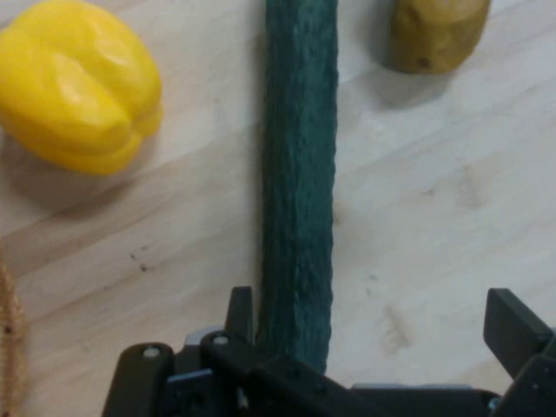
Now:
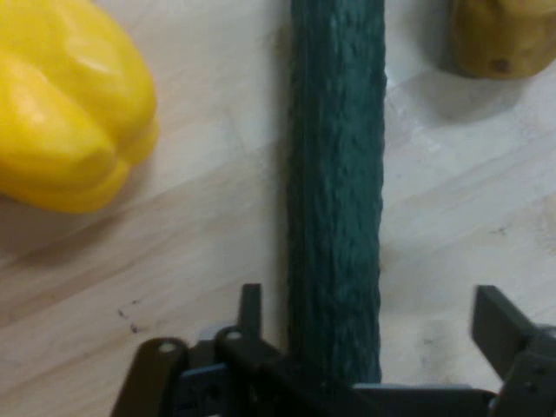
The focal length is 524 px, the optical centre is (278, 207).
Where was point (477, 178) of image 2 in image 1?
[412, 151]
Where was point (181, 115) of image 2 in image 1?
[180, 103]
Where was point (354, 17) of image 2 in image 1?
[311, 26]
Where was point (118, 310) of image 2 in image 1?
[131, 254]
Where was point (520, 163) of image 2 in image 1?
[446, 140]
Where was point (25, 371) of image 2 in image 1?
[58, 300]
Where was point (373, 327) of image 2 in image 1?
[325, 259]
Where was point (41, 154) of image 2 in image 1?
[78, 124]
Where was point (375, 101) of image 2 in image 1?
[328, 89]
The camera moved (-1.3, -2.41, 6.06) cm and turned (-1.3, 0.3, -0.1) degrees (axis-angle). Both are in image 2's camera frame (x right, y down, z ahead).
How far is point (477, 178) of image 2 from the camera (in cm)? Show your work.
Same point in image 1: (412, 151)
Lens distortion: small
With the camera's turn undone = (412, 151) rotated by (1.3, -0.3, 0.1) degrees = (410, 139)
Disparity in x = 410 - 477 = -67 px
Pixels from centre = 410 - 278 = 132 px
Depth = (focal length · move right - pixels from centre · move ahead) / disparity = (524 · (-1.3) - 132 · 6.06) / (-67) = (-681.2 - 799.92) / (-67) = -1481.12 / (-67) = 22.1 cm
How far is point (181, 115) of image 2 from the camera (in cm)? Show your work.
Same point in image 1: (180, 103)
Lens distortion: small
With the camera's turn undone = (180, 103) rotated by (1.3, -0.3, 0.1) degrees = (177, 90)
Disparity in y = 90 - 115 = -25 px
Pixels from centre = 90 - 207 = -117 px
Depth = (focal length · move down - pixels from centre · move ahead) / disparity = (524 · (-2.41) - (-117) · 6.06) / (-25) = (-1262.84 - (-709.02)) / (-25) = -553.82 / (-25) = 22.2 cm
